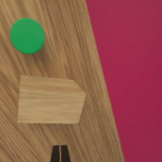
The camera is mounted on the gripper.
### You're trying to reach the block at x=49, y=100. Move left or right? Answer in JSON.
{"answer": "left"}

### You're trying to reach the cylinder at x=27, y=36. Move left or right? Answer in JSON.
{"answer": "left"}

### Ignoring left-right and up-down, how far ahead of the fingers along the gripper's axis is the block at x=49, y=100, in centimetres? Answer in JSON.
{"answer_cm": 5.9}

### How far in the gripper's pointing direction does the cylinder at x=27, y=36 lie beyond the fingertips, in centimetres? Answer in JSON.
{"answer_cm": 5.1}

